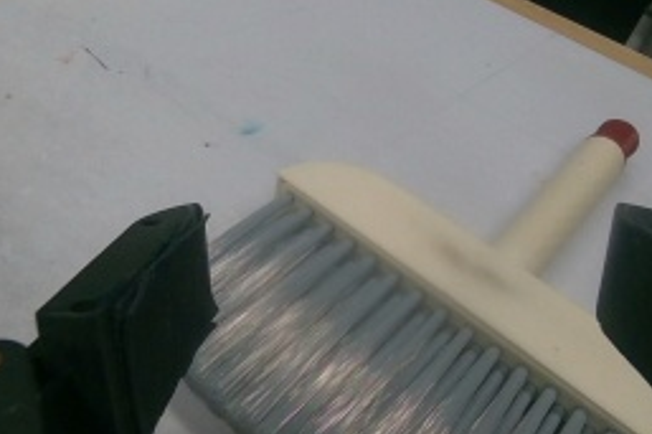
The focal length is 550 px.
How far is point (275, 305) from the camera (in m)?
0.165
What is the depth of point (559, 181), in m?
0.241
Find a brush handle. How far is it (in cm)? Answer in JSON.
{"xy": [574, 189], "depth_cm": 23.6}
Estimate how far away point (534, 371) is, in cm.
16.0
